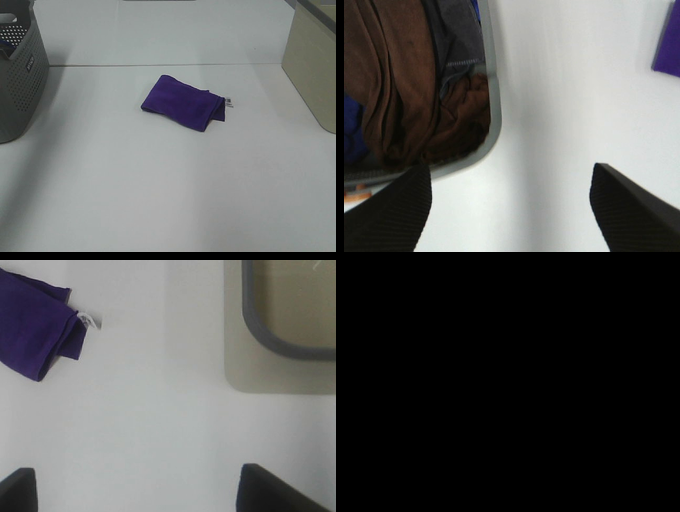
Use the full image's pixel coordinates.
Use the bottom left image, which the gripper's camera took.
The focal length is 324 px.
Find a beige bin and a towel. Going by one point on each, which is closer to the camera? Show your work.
Beige bin: pixel (265, 380), depth ≈ 37.1 cm
Towel: pixel (15, 323), depth ≈ 49.4 cm
Depths: 37.1 < 49.4
Answer: beige bin
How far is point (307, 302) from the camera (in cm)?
47.7
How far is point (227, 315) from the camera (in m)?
0.45
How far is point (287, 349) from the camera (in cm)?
24.6
